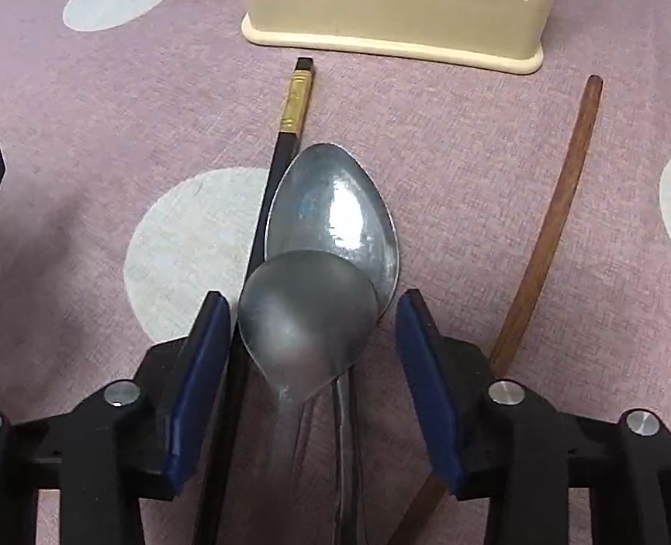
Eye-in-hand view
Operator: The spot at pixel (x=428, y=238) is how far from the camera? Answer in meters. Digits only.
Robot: 0.144
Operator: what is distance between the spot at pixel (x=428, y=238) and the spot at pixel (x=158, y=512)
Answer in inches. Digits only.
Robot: 4.4
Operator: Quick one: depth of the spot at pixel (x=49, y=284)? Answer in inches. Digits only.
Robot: 5.5
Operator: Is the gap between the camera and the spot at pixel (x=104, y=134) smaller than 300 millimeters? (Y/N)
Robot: Y.
